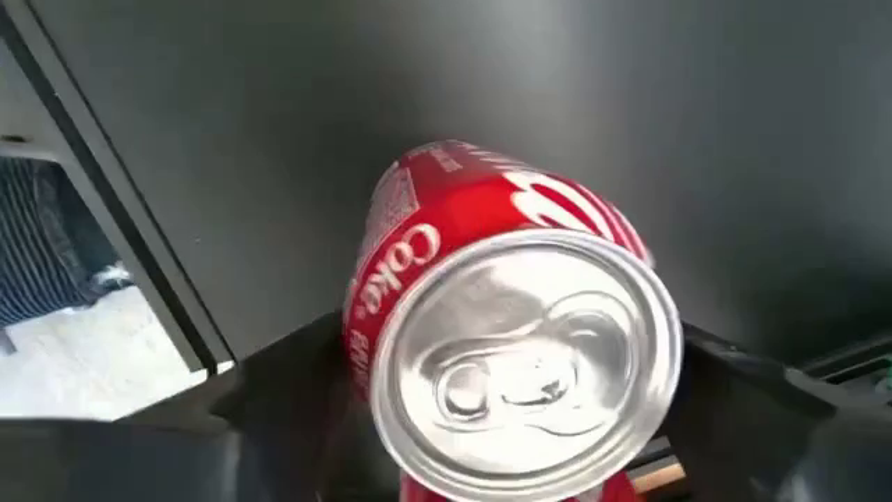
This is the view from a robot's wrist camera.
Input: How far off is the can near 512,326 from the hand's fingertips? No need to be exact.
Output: About 4 cm straight-line.
